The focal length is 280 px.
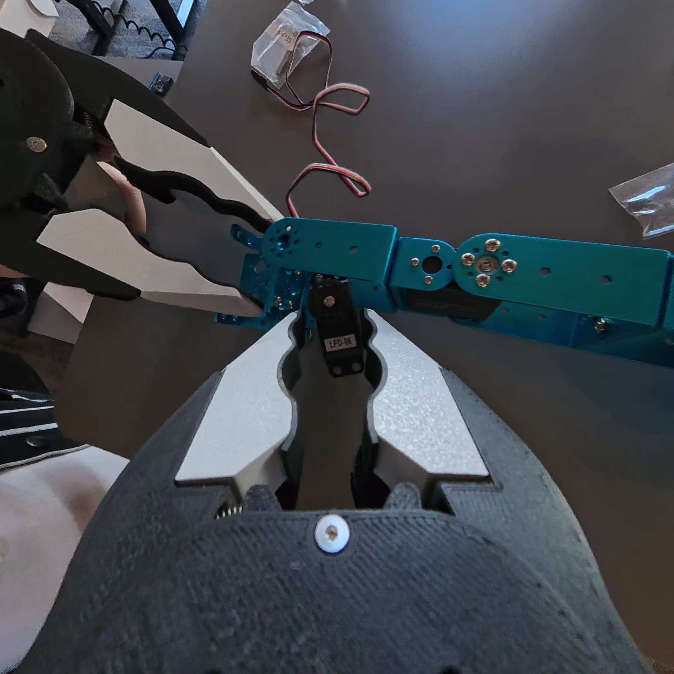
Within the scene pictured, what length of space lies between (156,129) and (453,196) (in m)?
0.17

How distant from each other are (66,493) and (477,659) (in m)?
0.27

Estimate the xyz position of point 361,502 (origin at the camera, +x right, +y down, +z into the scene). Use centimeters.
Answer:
(1.4, 9.6, 16.3)

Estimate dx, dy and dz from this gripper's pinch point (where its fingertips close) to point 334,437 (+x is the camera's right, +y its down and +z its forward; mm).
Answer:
(0, 74, 19)

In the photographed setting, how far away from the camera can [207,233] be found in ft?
0.69

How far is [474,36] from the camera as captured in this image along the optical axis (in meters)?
0.20

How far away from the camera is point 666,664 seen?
13.1 cm

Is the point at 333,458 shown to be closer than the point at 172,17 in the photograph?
Yes

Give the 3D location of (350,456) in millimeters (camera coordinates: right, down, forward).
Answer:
(8, 71, 168)

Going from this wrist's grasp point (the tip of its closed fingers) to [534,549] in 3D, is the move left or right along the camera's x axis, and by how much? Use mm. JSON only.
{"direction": "right", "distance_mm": 38}

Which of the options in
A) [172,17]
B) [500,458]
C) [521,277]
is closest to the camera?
[500,458]

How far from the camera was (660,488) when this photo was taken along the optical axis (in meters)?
0.14

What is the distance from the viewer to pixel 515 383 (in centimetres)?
16.1

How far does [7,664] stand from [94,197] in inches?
9.04

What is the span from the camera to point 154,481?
0.06 m

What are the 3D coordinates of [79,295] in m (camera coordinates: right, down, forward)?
(-0.582, -0.095, 0.638)

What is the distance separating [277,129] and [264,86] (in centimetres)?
3.6

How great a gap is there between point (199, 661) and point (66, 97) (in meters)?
0.19

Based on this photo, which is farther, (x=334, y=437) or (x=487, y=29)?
(x=487, y=29)

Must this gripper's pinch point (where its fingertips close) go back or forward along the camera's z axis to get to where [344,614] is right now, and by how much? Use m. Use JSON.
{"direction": "back", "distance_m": 0.112}

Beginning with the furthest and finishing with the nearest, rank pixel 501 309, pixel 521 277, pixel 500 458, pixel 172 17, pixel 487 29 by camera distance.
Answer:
1. pixel 172 17
2. pixel 487 29
3. pixel 501 309
4. pixel 521 277
5. pixel 500 458

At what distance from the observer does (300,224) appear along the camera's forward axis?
0.13 meters

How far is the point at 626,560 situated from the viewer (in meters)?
0.14

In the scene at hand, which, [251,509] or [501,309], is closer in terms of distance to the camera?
[251,509]

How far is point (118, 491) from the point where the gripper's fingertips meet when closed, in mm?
113

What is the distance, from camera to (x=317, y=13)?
228 millimetres

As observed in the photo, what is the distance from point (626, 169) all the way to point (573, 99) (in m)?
0.06
